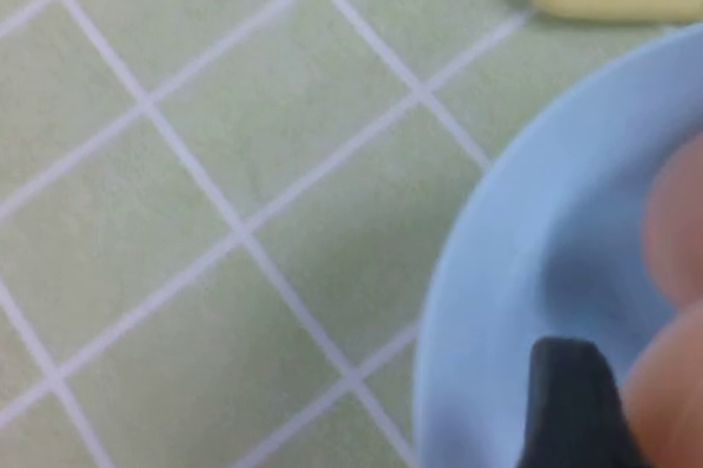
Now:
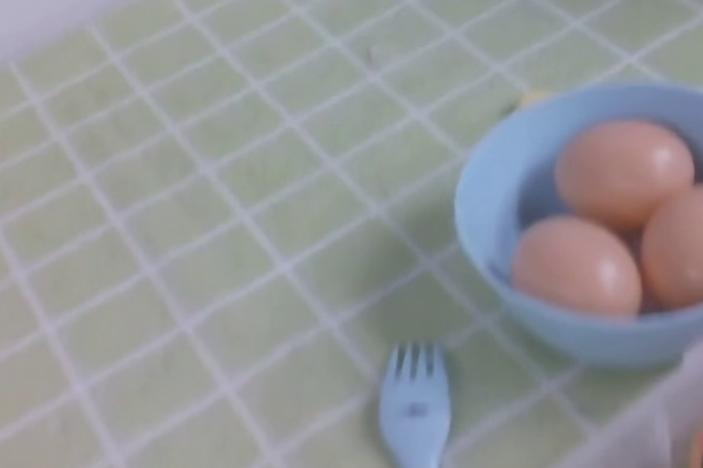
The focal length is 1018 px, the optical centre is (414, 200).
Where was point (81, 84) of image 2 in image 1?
out of view
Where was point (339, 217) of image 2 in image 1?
[164, 244]
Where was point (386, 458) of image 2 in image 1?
out of view
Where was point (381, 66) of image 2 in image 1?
out of view
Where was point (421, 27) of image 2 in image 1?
out of view
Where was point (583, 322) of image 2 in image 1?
out of view
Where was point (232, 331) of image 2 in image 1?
out of view
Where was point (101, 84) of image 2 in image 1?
out of view
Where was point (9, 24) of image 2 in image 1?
out of view
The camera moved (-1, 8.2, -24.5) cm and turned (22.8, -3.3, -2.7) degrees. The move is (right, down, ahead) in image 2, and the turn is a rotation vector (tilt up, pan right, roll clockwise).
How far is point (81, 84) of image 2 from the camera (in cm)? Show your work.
Match in image 1: out of view, so can't triangulate
Estimated depth ≈ 55.4 cm
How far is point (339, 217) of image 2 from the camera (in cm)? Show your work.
Match in image 1: (164, 244)
Lens distortion: small
With the camera's turn undone = (164, 244) rotated by (-22.8, 3.3, 2.7) degrees = (192, 665)
Shift in y = 665 - 217 = 448 px
Pixels from centre = 665 - 200 = 465 px
Depth = (focal length * move down - pixels from centre * move ahead) / shift = (1018 * 8.2 - 465 * (-24.5)) / 448 = (8347.6 - (-11392.5)) / 448 = 19740.1 / 448 = 44.1 cm
